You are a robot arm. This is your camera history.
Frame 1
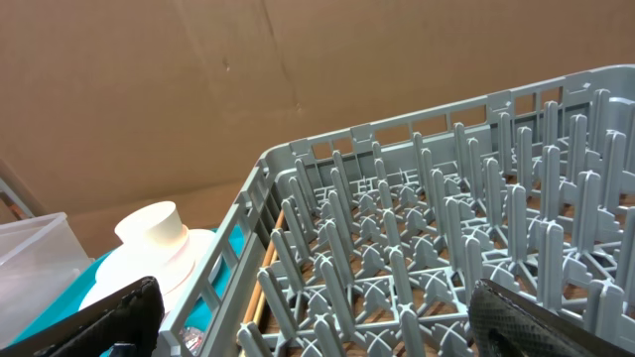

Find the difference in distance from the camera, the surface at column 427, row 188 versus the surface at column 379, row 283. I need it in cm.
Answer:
9.0 cm
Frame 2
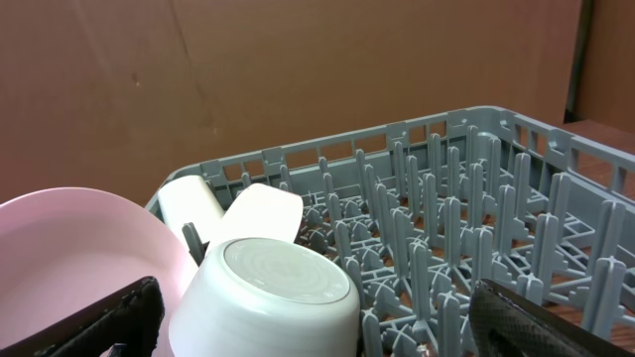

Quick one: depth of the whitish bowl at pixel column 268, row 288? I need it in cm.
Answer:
17.1 cm
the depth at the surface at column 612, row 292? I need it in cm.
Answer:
22.9 cm
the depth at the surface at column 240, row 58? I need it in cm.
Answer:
54.6 cm
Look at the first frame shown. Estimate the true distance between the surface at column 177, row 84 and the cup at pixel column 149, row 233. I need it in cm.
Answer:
32.9 cm
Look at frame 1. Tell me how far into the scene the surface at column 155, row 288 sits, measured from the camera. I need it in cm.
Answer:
9.2 cm
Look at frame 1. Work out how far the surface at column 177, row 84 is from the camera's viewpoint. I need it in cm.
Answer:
59.8 cm
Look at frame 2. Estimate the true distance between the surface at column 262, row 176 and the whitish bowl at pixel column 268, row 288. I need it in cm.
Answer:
33.5 cm
